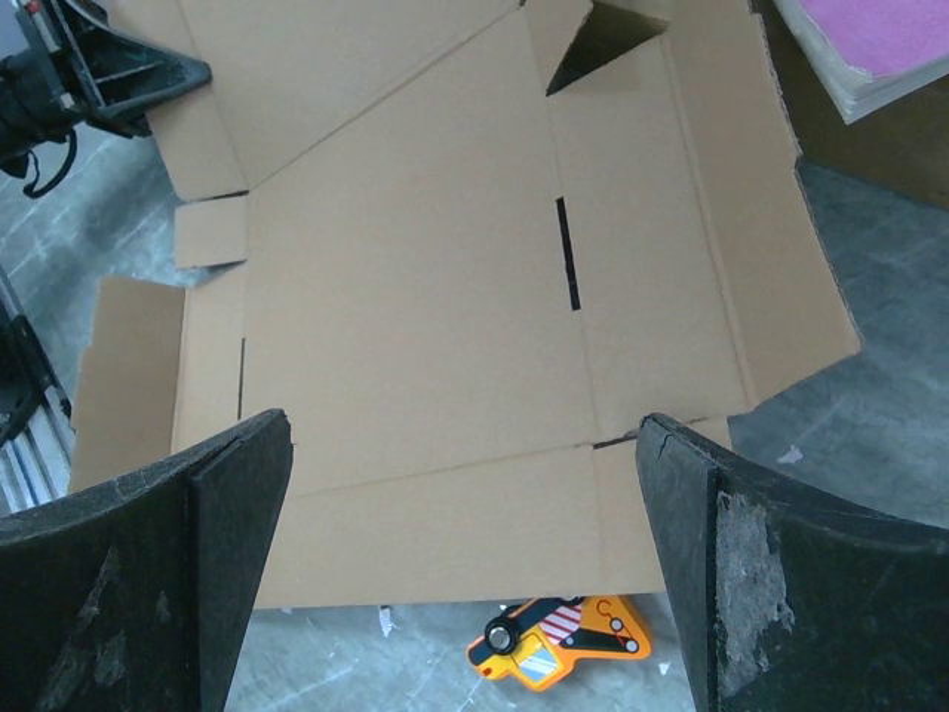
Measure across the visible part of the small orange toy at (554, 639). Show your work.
Actual span ≈ 7.9 cm
Edges: (473, 665), (637, 613)
Span in pixels = √((637 - 473)² + (665 - 613)²) = 172 px
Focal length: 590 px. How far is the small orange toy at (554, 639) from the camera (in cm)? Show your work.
Depth = focal length × actual span / span in pixels = 590 × 7.9 / 172 = 27.1 cm
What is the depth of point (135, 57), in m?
0.435
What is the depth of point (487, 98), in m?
0.321
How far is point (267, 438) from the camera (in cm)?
13.5
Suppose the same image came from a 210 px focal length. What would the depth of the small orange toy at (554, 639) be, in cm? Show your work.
Depth = focal length × actual span / span in pixels = 210 × 7.9 / 172 = 9.6 cm
